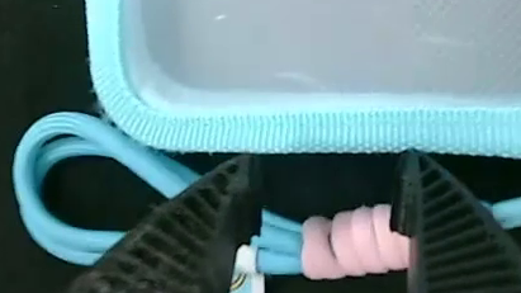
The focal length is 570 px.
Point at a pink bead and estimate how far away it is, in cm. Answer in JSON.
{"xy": [350, 241], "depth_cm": 14.7}
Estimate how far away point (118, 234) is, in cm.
16.8
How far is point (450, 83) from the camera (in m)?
0.14
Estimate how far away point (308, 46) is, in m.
0.15
